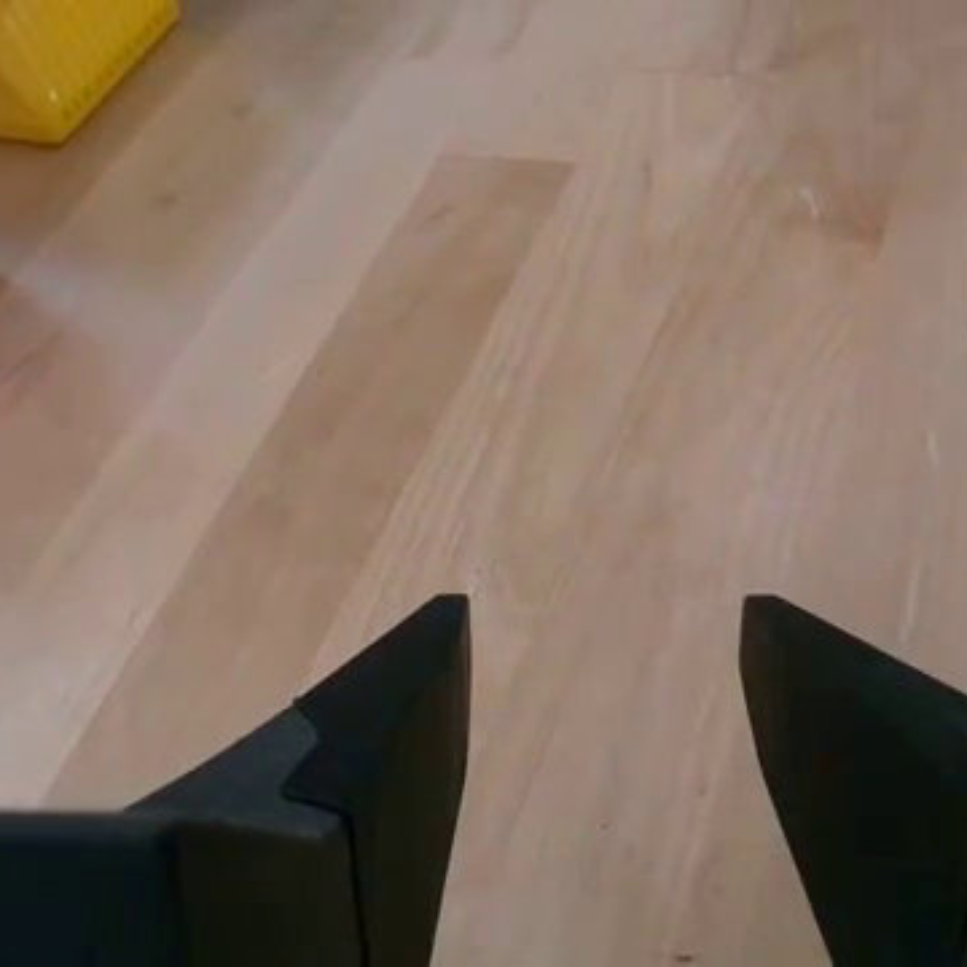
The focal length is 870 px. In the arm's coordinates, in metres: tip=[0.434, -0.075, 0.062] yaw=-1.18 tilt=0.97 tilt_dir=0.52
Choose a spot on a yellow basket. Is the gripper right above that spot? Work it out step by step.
Yellow basket: pixel (1, 68)
Where the gripper would land: (640, 795)
Offset right in the picture ≈ -0.206 m
Offset up in the picture ≈ 0.258 m
Picture right, in the arm's axes = (cos(yaw), sin(yaw)) = (cos(-1.18), sin(-1.18)) = (0.381, -0.925)
Picture up, in the arm's axes = (-sin(yaw), cos(yaw)) = (0.925, 0.381)
Move = offset right × picture right + offset up × picture up = -0.206 × (0.381, -0.925) + 0.258 × (0.925, 0.381) = (0.160, 0.289) m
New position = tip + move = (0.434, -0.075) + (0.160, 0.289) = (0.594, 0.214) m
Distance to move = √(0.160² + 0.289²) = 0.330 m
Lined up (within 0.02 m)? 0.330 ≥ 0.02, so no
